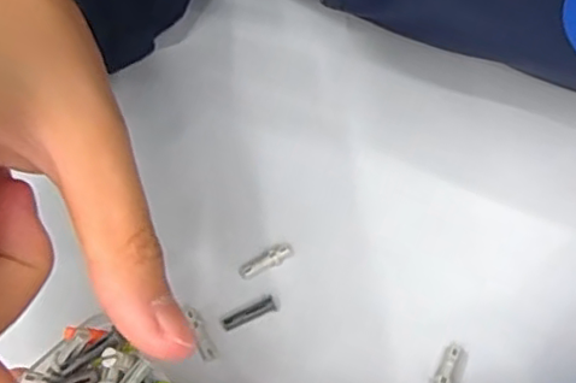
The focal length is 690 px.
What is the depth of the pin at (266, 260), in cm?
24.8
